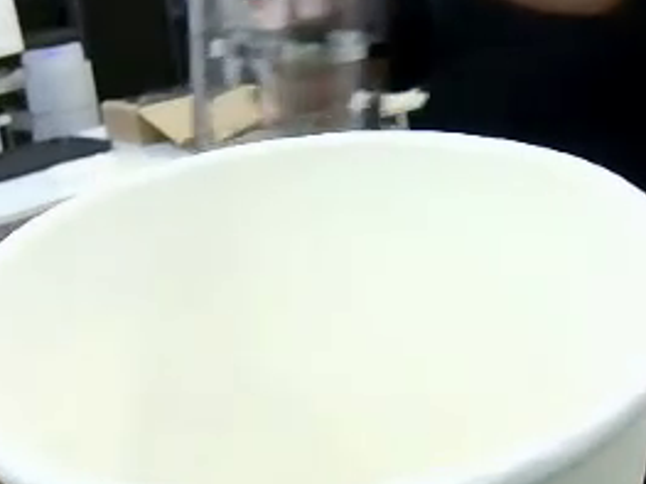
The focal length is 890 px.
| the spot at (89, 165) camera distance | 1.79 m. |
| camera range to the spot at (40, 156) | 1.92 m. |
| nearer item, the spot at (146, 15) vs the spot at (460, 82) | The spot at (460, 82). |
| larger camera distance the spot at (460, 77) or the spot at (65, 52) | The spot at (65, 52). |
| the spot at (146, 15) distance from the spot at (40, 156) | 5.45 m. |
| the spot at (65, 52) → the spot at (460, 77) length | 4.67 m. |
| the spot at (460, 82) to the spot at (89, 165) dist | 1.39 m. |
